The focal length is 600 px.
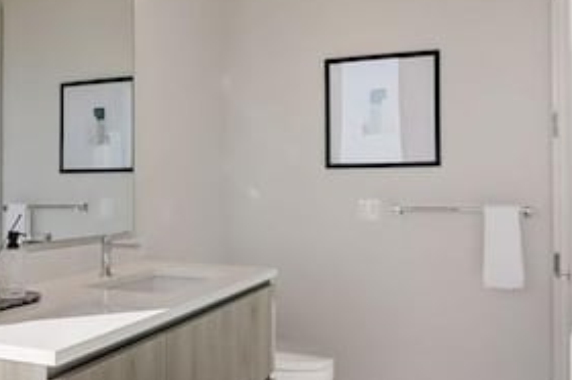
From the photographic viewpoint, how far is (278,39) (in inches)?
129

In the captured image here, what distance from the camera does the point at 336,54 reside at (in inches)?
126

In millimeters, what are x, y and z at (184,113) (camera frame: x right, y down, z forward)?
(-500, -368, 2904)

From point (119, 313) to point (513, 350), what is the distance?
2.16m

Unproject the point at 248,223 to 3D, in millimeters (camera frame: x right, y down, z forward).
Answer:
(-220, 189, 3313)

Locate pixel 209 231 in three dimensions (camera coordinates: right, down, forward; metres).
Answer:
(-0.41, 0.22, 3.14)

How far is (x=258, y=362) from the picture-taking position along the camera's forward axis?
80.8 inches

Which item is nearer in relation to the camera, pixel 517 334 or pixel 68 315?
pixel 68 315

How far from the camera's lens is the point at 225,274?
2117 mm

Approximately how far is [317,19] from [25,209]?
6.40ft

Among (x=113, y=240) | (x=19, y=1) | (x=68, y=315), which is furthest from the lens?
(x=113, y=240)

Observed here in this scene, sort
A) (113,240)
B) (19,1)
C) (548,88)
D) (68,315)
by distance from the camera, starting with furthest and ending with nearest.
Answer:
(548,88)
(113,240)
(19,1)
(68,315)

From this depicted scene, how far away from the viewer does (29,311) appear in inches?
56.5

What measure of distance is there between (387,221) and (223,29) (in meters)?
1.38

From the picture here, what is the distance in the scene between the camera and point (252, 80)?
131 inches

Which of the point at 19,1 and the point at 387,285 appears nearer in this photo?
the point at 19,1

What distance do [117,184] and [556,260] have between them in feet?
6.23

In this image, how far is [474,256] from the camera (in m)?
2.98

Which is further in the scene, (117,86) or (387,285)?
(387,285)

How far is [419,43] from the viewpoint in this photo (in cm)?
307

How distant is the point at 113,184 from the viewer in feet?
7.53

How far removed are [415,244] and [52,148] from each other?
184 cm

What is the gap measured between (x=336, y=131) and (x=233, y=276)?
4.44 ft
